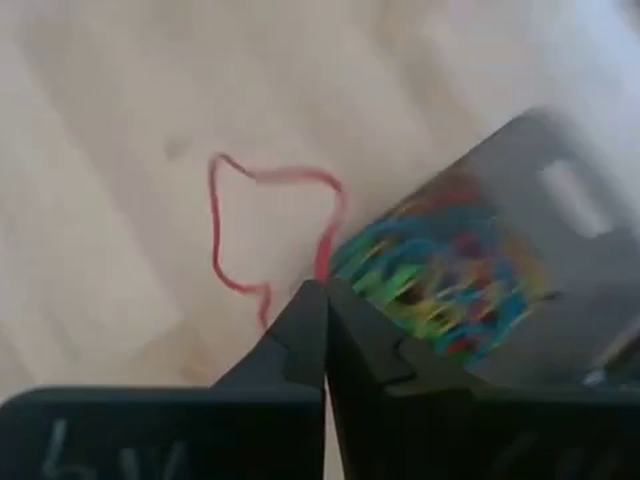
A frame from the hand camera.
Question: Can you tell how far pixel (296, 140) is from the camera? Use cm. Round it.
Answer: 31 cm

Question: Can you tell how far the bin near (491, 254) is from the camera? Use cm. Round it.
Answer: 30 cm

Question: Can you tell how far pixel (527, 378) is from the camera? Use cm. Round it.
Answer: 33 cm

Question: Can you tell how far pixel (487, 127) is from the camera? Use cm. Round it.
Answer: 36 cm

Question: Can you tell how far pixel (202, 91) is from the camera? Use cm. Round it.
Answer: 29 cm

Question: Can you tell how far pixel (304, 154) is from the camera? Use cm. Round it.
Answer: 31 cm

